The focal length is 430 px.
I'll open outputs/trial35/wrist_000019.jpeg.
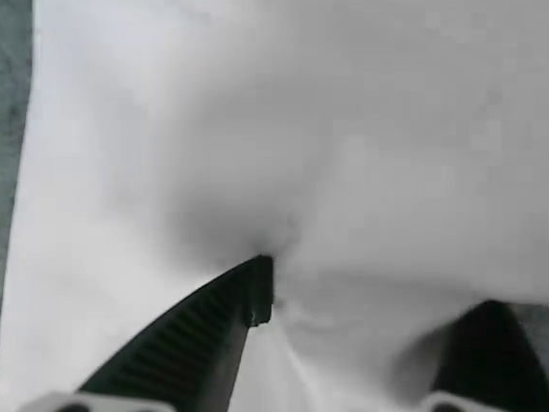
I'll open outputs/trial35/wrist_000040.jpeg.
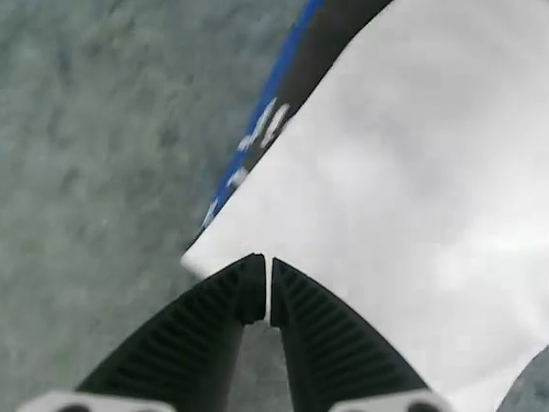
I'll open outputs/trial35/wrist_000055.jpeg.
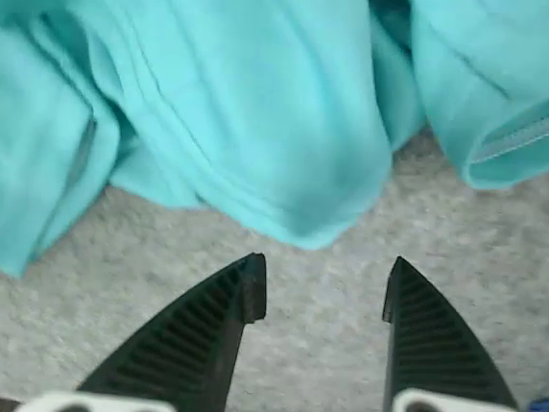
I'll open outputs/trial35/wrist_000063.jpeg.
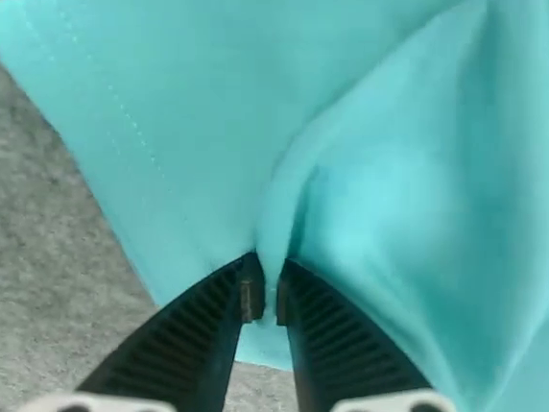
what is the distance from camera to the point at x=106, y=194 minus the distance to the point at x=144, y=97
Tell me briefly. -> The point at x=106, y=194 is 0.8 inches farther back.
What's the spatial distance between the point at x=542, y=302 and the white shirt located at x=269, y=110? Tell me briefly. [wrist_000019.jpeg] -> Just about 3.3 inches.
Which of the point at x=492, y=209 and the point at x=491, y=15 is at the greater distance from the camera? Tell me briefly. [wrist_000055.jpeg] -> The point at x=492, y=209 lies farther out.
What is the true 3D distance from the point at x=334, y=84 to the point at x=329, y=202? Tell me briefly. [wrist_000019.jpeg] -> Looks like 1.2 inches.
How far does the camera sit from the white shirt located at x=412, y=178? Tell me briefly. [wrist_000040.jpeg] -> Its depth is about 7.1 inches.
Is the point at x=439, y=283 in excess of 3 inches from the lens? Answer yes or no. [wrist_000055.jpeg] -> Yes
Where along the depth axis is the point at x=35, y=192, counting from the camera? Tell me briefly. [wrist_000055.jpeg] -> Looks like 6.4 inches.
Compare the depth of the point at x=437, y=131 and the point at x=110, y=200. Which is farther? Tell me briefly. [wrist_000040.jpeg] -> The point at x=110, y=200 is further.
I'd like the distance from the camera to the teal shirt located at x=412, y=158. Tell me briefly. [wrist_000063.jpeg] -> 4.1 inches.
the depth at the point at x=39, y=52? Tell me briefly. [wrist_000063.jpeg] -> I'd say 4.0 inches.
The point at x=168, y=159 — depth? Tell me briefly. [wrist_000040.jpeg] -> 8.6 inches, roughly.
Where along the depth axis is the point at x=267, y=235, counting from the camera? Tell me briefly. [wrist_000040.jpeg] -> Maybe 7.1 inches.
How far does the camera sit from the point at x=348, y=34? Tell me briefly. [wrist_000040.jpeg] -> The depth is 6.6 inches.
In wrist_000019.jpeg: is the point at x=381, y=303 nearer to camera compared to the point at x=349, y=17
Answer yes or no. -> No
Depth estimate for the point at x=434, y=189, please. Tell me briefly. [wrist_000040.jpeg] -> That's 7.1 inches.
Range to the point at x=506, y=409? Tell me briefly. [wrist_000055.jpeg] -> 2.9 inches.
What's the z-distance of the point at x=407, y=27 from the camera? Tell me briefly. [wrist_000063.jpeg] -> It's 3.4 inches away.
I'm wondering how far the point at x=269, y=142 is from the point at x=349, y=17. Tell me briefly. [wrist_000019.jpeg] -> Around 1.4 inches.
